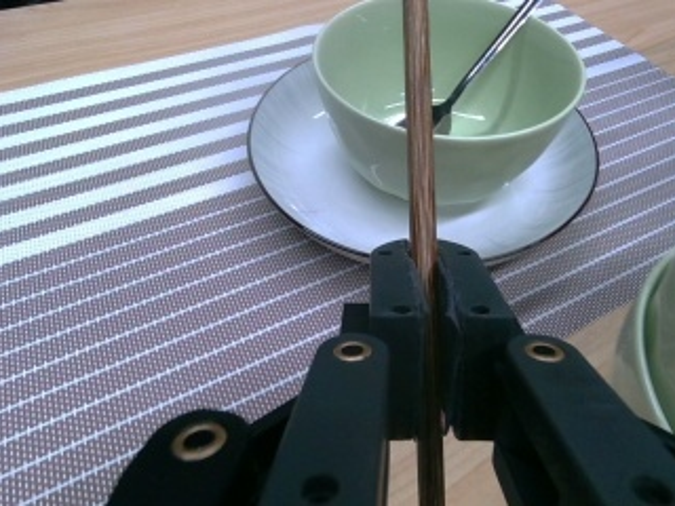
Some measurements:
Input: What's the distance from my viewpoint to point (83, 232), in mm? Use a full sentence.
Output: The camera is separated from point (83, 232) by 240 millimeters.
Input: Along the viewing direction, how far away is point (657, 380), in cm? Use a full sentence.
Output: The distance between the lens and point (657, 380) is 11.8 centimeters.
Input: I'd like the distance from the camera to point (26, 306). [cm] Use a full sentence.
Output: Seen from the camera, point (26, 306) lies at a depth of 21.4 centimeters.
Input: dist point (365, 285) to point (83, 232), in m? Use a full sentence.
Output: The 3D distance between point (365, 285) and point (83, 232) comes to 0.145 meters.
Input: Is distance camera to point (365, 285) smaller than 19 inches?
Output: yes
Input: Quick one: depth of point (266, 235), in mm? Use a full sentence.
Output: From where the picture was taken, point (266, 235) is about 236 millimeters away.
